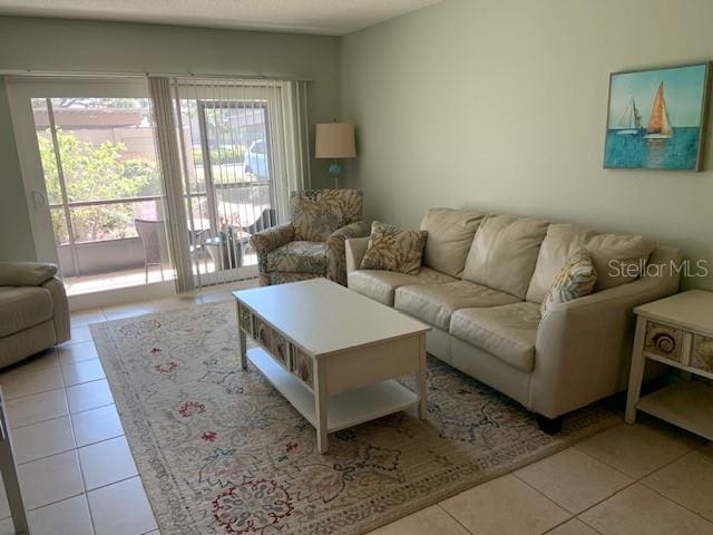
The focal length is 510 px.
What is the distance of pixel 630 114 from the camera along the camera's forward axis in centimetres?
281

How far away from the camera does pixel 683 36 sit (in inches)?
100

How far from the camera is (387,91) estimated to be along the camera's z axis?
480 cm

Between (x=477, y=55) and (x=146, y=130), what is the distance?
2951mm

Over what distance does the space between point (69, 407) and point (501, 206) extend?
10.2ft

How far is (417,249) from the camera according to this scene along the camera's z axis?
12.4 ft

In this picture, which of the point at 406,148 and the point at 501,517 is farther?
the point at 406,148

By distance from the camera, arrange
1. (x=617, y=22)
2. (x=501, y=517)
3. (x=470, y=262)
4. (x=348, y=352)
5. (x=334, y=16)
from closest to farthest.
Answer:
(x=501, y=517) → (x=348, y=352) → (x=617, y=22) → (x=470, y=262) → (x=334, y=16)

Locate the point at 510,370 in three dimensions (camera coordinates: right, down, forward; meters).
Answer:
(0.76, 0.51, 2.52)

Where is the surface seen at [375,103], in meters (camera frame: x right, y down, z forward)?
(0.19, -1.61, 4.99)

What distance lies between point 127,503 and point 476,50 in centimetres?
359

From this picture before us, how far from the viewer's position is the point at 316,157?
5.20 meters

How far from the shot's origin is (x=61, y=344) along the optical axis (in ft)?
12.2

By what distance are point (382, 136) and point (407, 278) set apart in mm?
1940

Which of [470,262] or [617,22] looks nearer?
[617,22]

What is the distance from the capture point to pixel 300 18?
447cm

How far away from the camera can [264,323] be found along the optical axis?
276cm

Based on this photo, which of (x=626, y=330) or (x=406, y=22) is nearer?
(x=626, y=330)

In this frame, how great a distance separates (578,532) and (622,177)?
1.97 metres

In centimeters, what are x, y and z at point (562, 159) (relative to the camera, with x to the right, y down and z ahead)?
(132, -69, 327)

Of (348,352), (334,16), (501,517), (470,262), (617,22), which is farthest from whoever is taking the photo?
(334,16)

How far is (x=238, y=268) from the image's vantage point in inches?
206

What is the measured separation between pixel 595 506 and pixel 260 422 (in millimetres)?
1554
